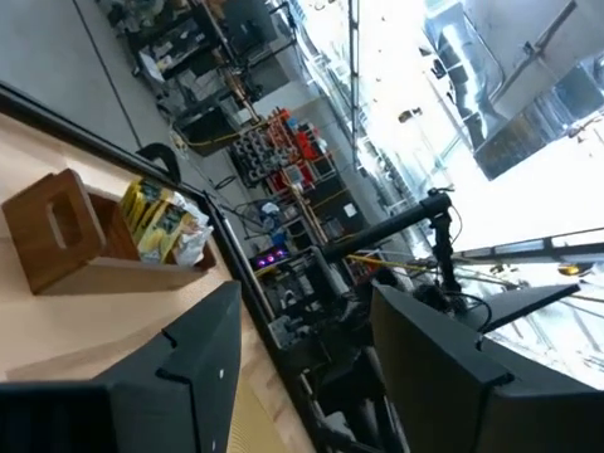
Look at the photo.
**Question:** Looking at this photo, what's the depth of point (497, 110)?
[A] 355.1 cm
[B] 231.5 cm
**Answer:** [A]

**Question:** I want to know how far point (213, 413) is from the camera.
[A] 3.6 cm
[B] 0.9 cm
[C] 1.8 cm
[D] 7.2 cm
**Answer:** [D]

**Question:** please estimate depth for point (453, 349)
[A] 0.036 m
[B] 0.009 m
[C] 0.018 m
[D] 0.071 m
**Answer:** [D]

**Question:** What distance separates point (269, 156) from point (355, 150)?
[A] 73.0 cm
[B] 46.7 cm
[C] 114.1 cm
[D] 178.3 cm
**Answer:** [C]

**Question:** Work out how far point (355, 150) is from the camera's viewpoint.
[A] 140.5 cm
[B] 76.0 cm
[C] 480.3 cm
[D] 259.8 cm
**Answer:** [C]

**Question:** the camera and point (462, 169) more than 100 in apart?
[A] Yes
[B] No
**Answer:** [A]

